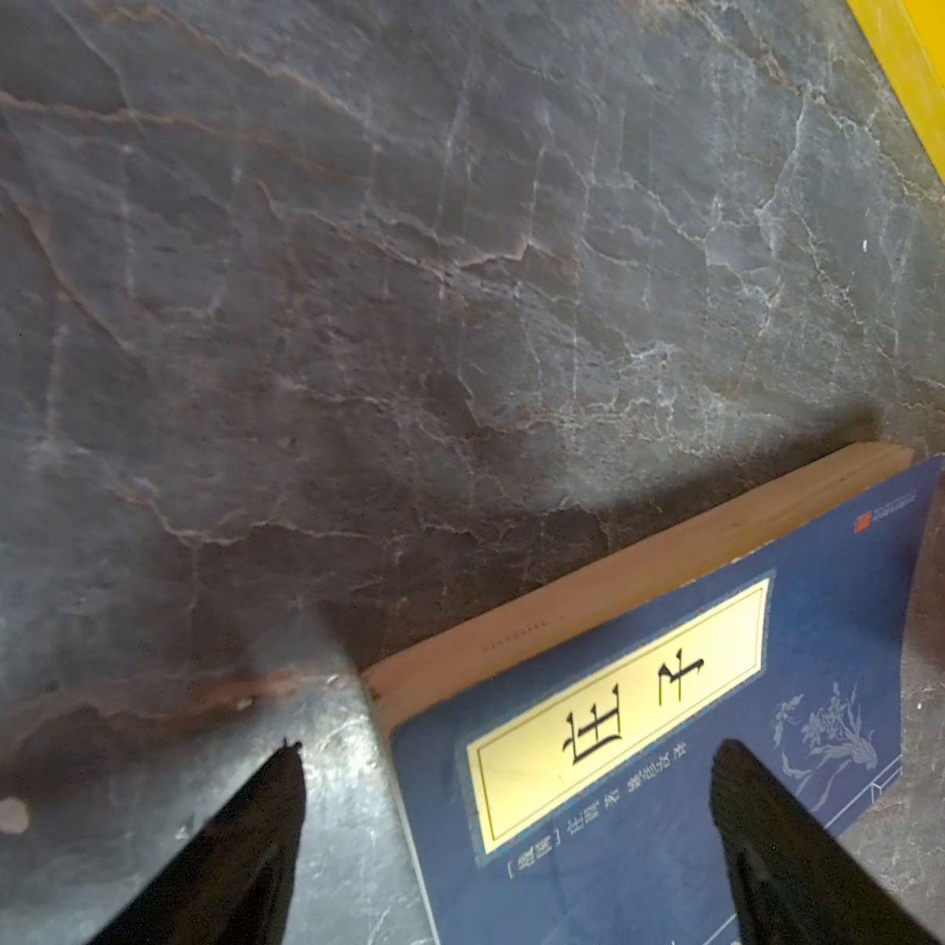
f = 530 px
How far left or right of the fingertips is the outermost navy book @ <554, 769>? Measure in cm.
=> Close to 1.1cm to the right.
How much farther forward along the gripper's pointing direction is the outermost navy book @ <554, 769> than the fingertips? Measure in cm.
=> 1.9cm more.
